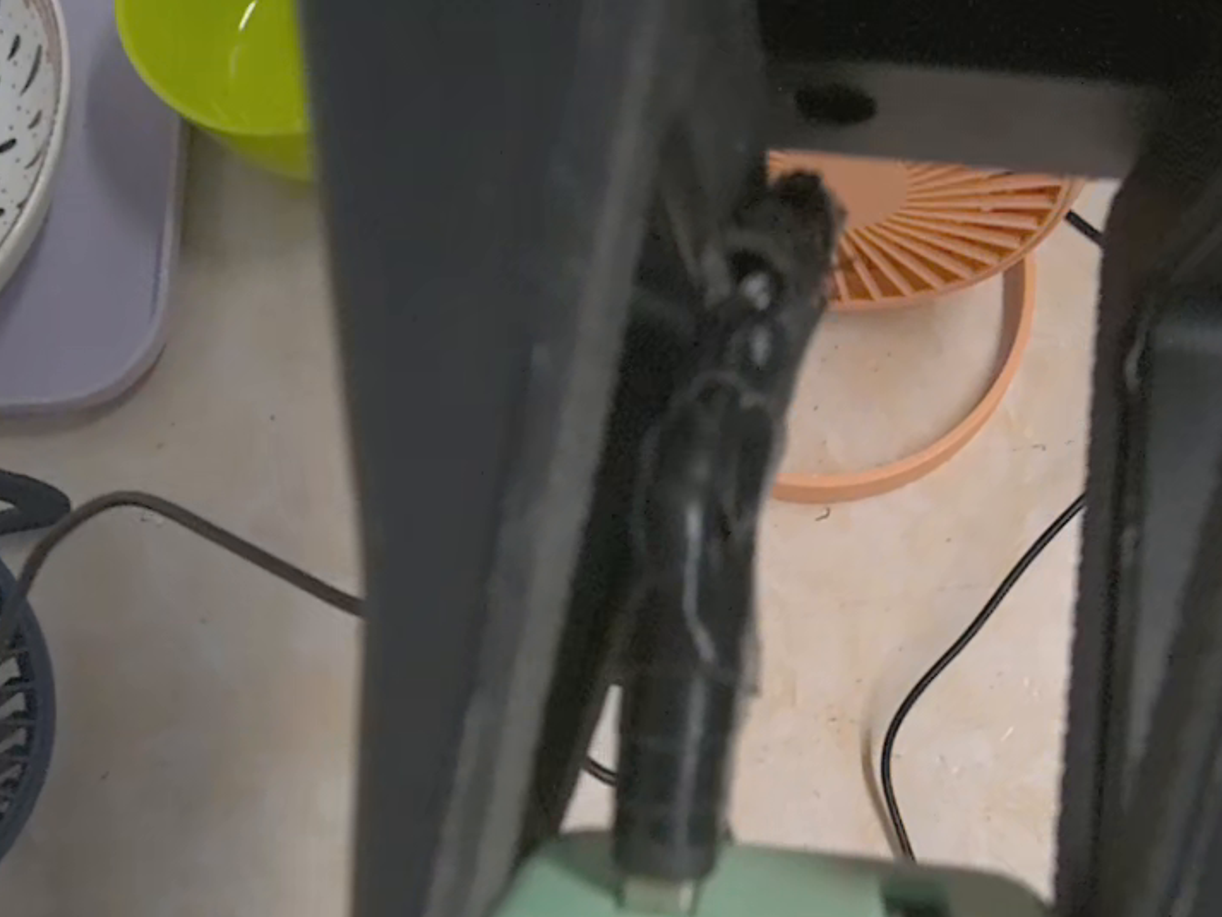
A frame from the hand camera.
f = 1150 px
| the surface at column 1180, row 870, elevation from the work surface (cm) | 27.7 |
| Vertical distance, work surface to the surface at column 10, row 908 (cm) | 0.0 |
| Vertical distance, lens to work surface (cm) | 34.4 |
